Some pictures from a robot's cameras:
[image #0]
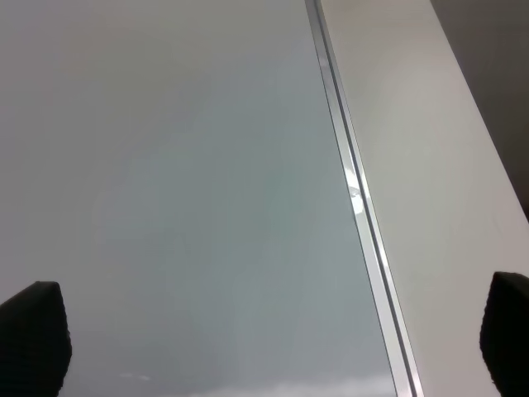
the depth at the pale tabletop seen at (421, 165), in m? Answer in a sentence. The pale tabletop seen at (421, 165) is at a depth of 0.470m.
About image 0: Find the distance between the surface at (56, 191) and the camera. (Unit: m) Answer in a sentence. The surface at (56, 191) sits 0.454m from the camera.
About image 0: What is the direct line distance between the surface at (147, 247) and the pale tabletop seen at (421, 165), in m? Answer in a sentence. A string stretched from the surface at (147, 247) to the pale tabletop seen at (421, 165) would measure 0.259m.
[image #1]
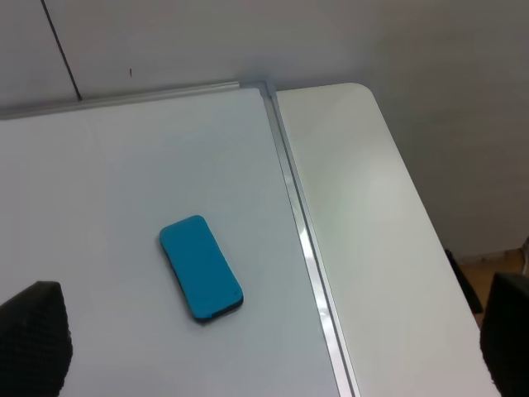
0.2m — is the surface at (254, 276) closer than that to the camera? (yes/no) No.
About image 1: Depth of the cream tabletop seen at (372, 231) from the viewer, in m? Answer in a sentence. The depth of the cream tabletop seen at (372, 231) is 0.547m.
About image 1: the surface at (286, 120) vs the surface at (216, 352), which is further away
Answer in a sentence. Measured from the camera, the farther of the surface at (286, 120) and the surface at (216, 352) is the surface at (286, 120).
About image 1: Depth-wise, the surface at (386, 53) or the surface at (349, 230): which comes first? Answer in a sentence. Of the surface at (386, 53) and the surface at (349, 230), the camera is closer to the surface at (349, 230).
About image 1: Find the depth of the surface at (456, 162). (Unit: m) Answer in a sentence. Measured from the camera, the surface at (456, 162) is 0.925m away.
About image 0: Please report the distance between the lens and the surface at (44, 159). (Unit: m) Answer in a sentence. The camera is separated from the surface at (44, 159) by 0.475m.
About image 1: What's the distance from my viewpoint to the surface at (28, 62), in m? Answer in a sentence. The distance between the lens and the surface at (28, 62) is 0.605m.
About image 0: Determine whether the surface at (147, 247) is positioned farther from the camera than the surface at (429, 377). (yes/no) Yes.
